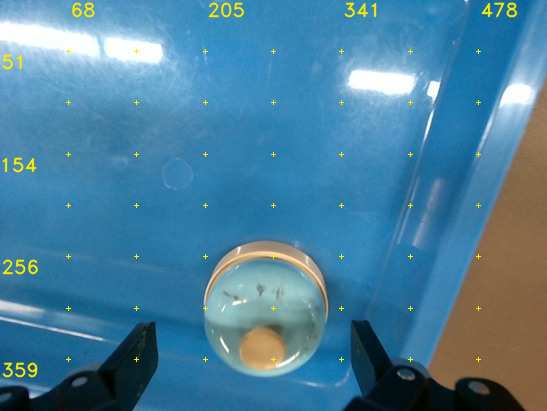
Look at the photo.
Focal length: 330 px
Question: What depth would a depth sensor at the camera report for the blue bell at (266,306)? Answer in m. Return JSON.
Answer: {"answer_m": 0.142}

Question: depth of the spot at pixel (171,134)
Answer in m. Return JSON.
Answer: {"answer_m": 0.160}

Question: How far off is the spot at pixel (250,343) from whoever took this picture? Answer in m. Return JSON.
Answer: {"answer_m": 0.140}

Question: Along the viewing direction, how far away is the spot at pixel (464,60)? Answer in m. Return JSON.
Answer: {"answer_m": 0.139}

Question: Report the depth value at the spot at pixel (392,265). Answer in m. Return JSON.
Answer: {"answer_m": 0.168}

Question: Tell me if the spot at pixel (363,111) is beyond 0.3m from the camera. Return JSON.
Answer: {"answer": false}

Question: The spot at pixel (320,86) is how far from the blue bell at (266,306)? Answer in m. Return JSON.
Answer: {"answer_m": 0.101}

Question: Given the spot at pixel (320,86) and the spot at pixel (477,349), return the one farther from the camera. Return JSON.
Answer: {"answer": "spot at pixel (477,349)"}

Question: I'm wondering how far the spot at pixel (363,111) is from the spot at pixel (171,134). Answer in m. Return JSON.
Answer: {"answer_m": 0.092}

